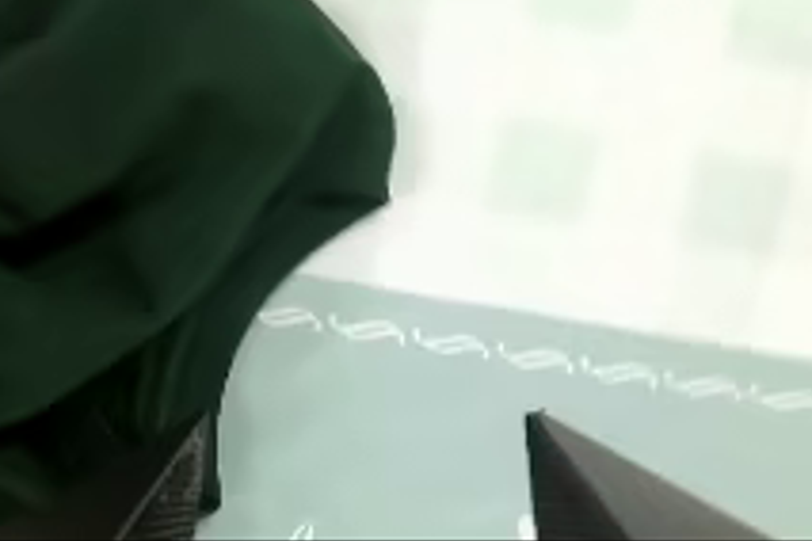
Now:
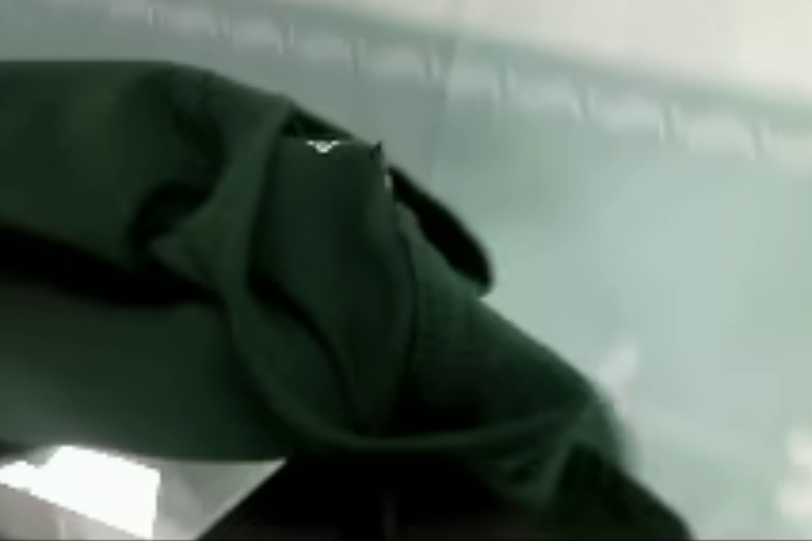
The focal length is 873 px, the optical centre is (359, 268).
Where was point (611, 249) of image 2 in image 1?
[298, 424]
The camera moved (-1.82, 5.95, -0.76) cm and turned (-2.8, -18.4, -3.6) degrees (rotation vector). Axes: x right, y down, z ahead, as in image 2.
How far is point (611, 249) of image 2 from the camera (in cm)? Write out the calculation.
Match in image 1: (298, 424)
Lens distortion: small
Corrected for the turn = (298, 424) rotated by (2.8, 18.4, 3.6) degrees = (574, 389)
Disparity in y = 389 − 249 = 140 px
Pixels from centre = 389 − 268 = 121 px
Depth = (focal length × move down − pixels from centre × move ahead) / disparity = (873 × 5.95 − 121 × (-0.76)) / 140 = (5194.35 − (-91.96)) / 140 = 5286.31 / 140 = 37.8 cm
